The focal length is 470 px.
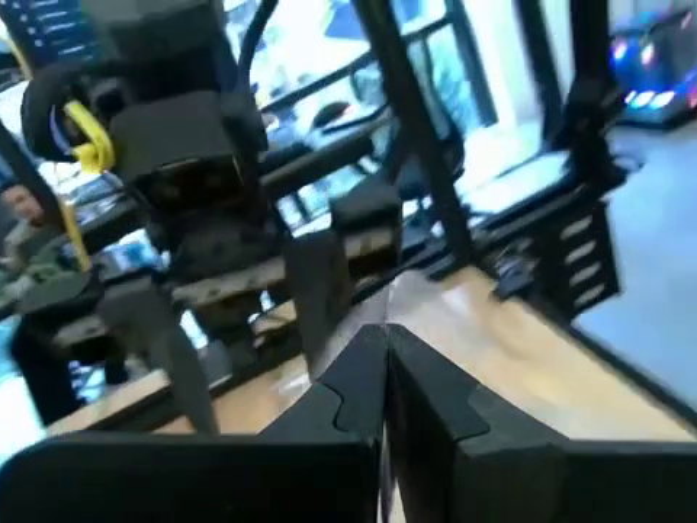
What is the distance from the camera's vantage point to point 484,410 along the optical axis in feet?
0.21

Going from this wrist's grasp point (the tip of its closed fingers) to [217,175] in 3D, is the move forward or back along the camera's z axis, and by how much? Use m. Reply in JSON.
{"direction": "forward", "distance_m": 0.090}

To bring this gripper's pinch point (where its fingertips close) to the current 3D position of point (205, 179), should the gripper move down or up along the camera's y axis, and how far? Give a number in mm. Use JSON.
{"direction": "up", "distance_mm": 55}

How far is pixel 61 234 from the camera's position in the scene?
1014mm

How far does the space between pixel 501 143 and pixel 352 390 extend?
11.370 ft

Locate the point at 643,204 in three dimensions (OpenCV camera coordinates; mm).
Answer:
(1259, -244, 2011)

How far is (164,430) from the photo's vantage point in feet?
2.25

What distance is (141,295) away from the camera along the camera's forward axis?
0.21 metres

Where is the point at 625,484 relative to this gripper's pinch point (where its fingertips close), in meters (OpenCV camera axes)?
(0.012, -0.004, -0.075)

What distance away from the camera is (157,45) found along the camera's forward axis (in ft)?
0.69

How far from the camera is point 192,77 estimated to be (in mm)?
224

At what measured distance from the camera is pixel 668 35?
243.1 centimetres

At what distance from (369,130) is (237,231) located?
2.915 feet

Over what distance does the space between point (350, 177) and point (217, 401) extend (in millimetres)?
611

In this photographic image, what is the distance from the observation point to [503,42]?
313.6 centimetres

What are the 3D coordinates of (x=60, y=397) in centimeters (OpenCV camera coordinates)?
(-108.4, 51.1, 173.2)

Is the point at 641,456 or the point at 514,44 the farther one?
the point at 514,44

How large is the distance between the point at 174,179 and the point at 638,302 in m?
1.70

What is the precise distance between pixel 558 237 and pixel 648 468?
0.76 metres

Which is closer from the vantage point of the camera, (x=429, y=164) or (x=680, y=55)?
(x=429, y=164)

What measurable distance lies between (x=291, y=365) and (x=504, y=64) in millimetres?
3118

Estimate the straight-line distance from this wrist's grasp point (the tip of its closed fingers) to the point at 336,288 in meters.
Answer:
0.11

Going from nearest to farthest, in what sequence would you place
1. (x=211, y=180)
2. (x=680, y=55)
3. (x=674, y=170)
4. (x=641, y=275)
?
(x=211, y=180) → (x=641, y=275) → (x=674, y=170) → (x=680, y=55)

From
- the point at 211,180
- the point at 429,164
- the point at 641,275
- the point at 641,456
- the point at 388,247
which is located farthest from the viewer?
the point at 641,275

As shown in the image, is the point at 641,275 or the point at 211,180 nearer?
the point at 211,180

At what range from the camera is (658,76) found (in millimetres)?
2517

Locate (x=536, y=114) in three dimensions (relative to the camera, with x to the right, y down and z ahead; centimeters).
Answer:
(126.0, -98.8, 317.0)
